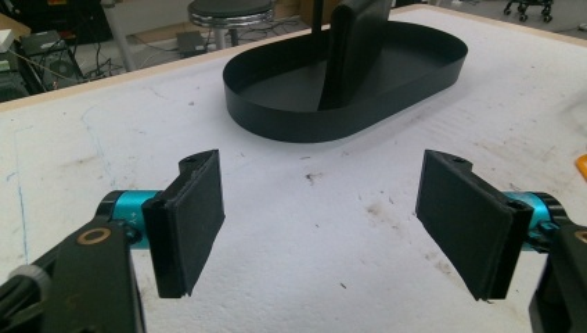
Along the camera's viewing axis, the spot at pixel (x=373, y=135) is 0.257 meters out.
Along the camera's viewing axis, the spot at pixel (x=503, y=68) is 0.366 meters out.
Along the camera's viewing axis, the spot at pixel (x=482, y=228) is 0.075 meters out.
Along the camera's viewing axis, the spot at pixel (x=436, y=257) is 0.169 meters out.
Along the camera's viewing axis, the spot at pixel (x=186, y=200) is 0.075 meters out.
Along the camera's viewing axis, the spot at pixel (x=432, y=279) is 0.159 meters out.
